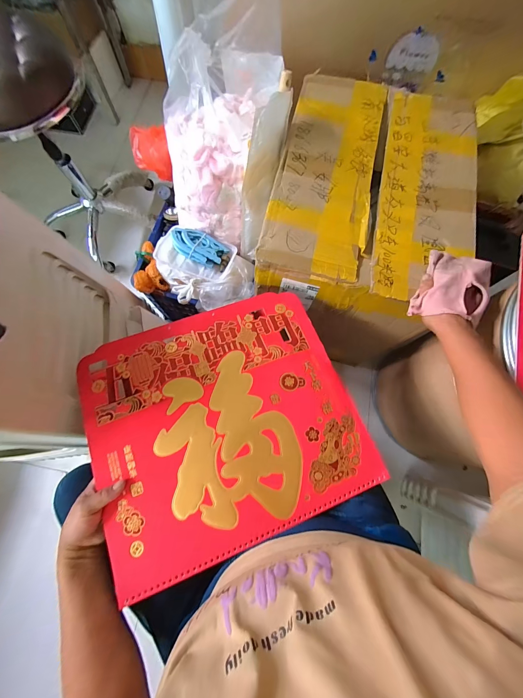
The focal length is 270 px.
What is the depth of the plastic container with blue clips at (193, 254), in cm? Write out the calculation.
Edge pixels: (161, 242), (231, 258)
Physical size ≈ 19.4 cm
Size in the image = √((231 − 161)² + (258 − 242)²) = 72 px
Depth = focal length × physical size / size in the image = 270 × 19.4 / 72 = 72.8 cm
